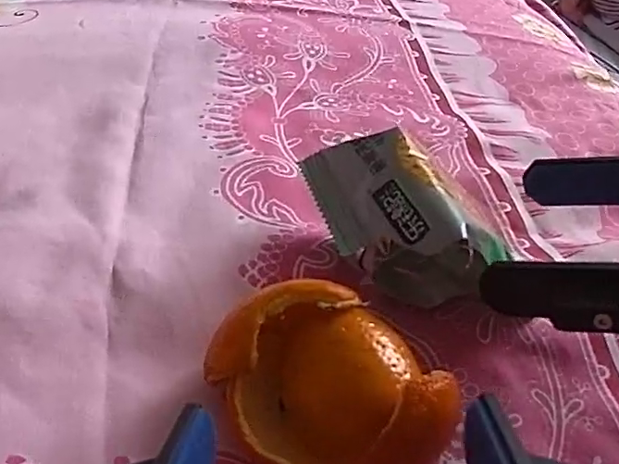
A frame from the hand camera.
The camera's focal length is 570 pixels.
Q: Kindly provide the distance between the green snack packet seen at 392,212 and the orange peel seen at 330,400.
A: 0.062 m
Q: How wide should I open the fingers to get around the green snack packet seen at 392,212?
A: 0.038 m
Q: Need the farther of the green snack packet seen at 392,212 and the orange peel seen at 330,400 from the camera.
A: the green snack packet
